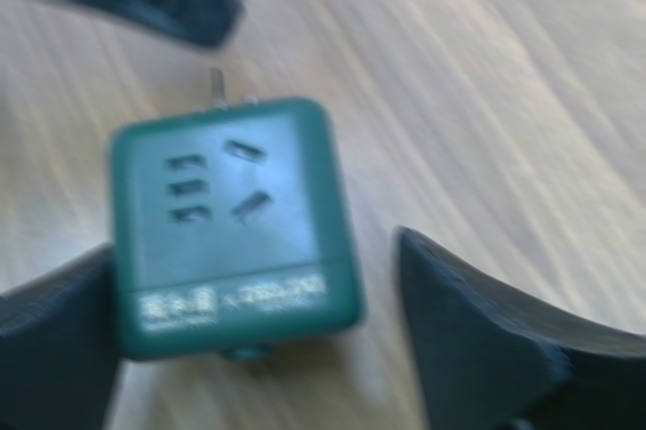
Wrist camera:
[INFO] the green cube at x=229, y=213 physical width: 5.4 centimetres.
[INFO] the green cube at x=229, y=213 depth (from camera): 11.6 centimetres.
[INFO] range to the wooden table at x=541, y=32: 19.0 centimetres.
